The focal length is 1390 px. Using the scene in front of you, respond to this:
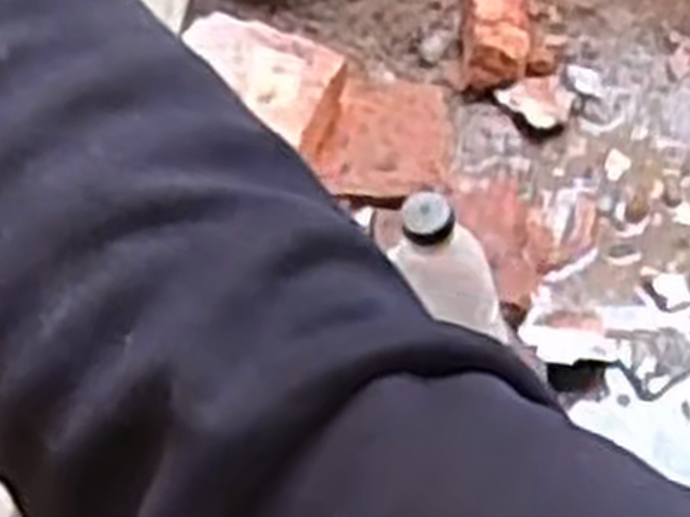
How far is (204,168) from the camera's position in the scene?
0.822 ft

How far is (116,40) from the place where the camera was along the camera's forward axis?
0.841 ft

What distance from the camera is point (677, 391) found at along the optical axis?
910mm

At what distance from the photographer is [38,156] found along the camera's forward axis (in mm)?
236

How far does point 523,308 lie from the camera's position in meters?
0.94

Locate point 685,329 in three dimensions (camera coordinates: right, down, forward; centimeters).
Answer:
(23.4, 4.9, 93.4)

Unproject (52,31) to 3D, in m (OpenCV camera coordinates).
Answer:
(-0.050, -0.039, 0.249)

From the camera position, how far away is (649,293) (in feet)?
3.15

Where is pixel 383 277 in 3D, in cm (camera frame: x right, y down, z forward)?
(0.7, 0.4, 25.9)

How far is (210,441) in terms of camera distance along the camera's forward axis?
0.21 metres

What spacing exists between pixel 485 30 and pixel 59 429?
0.88 m

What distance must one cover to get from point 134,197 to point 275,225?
1.01 inches

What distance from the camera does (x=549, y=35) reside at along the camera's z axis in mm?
1117

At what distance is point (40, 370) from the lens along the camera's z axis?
0.736 ft

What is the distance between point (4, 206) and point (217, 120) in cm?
4.6
